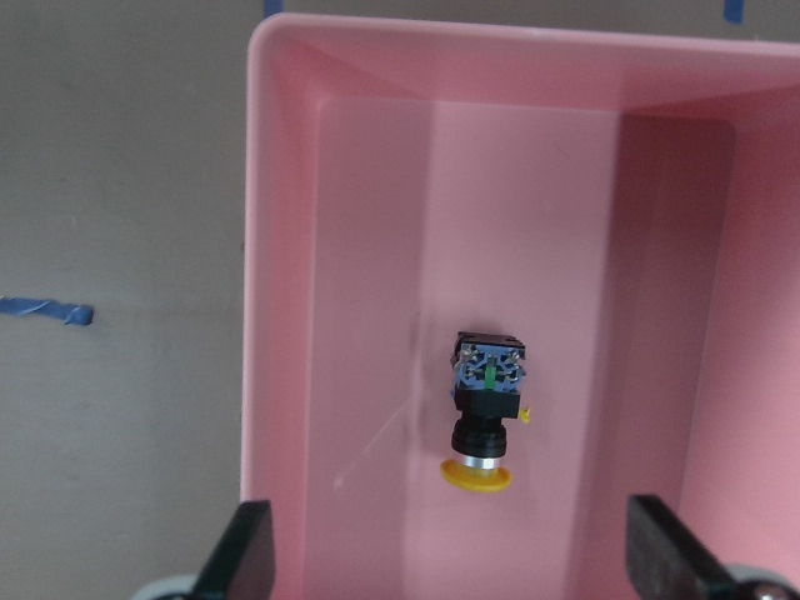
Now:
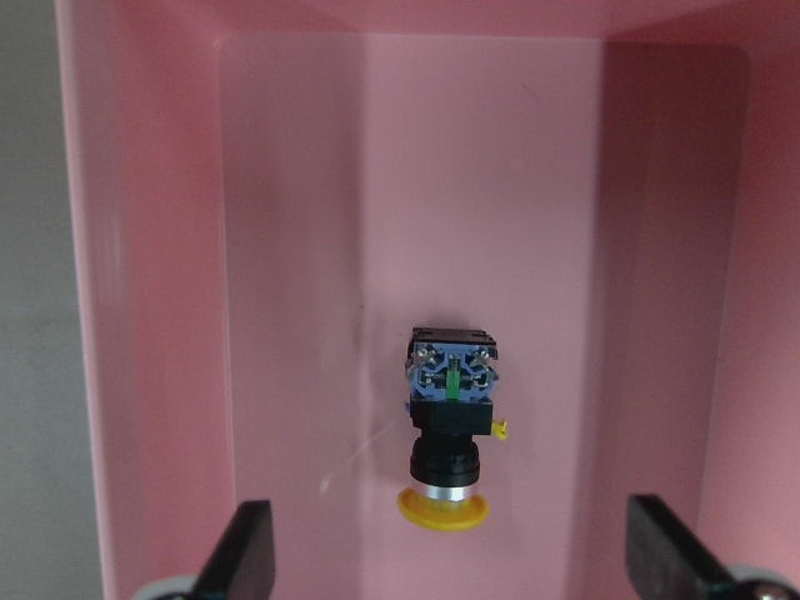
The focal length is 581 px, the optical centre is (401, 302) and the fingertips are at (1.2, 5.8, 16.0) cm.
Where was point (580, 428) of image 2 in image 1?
[588, 418]
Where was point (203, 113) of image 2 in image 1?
[307, 158]
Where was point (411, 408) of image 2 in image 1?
[456, 394]
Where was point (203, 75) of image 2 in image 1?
[309, 129]
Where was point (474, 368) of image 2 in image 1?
[507, 365]
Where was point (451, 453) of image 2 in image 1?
[486, 431]
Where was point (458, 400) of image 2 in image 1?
[493, 390]
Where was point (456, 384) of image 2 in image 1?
[492, 377]
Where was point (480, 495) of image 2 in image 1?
[505, 468]
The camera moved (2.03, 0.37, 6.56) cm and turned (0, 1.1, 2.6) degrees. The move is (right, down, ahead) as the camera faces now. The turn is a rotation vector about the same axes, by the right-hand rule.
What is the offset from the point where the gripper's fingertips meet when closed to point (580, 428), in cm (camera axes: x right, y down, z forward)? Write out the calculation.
In image 1: (588, 418)
Lens distortion: small
Without the rotation = (588, 418) rotated by (0, -1.1, -2.6) degrees = (581, 409)
Disparity in y = 409 − 428 = -19 px
Pixels from centre = 409 − 302 = 107 px
Depth = (focal length × move down − pixels from centre × move ahead) ÷ disparity = (581 × 0.37 − 107 × 6.56) ÷ (-19) = (214.97 − 701.92) ÷ (-19) = -486.95 ÷ (-19) = 25.6 cm
Right of the camera = (x − centre x) × depth ÷ focal length = (580 − 401) × 25.6 ÷ 581 = 7.9 cm
Down from the camera = (y − centre y) × depth ÷ focal length = (428 − 302) × 25.6 ÷ 581 = 5.6 cm
Offset = (right, down, depth) − fingertips = (7.9, 5.6, 25.6) − (1.2, 5.8, 16.0) = (6.7, -0.2, 9.6) cm
Between the fingers? no
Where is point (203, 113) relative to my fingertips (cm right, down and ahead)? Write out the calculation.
In image 1: (307, 158)
Lens distortion: small
Without the rotation = (307, 158) rotated by (0, -1.1, -2.6) degrees = (289, 162)
Disparity in x = 289 − 203 = 86 px
Pixels from centre = 289 − 401 = -112 px
Depth = (focal length × move right − pixels from centre × move ahead) ÷ disparity = (581 × 2.03 − (-112) × 6.56) ÷ 86 = (1179.43 − (-734.72)) ÷ 86 = 1914.15 ÷ 86 = 22.3 cm
Right of the camera = (x − centre x) × depth ÷ focal length = (203 − 401) × 22.3 ÷ 581 = -7.6 cm
Down from the camera = (y − centre y) × depth ÷ focal length = (113 − 302) × 22.3 ÷ 581 = -7.3 cm
Offset = (right, down, depth) − fingertips = (-7.6, -7.3, 22.3) − (1.2, 5.8, 16.0) = (-8.8, -13.1, 6.3) cm
Between the fingers? no
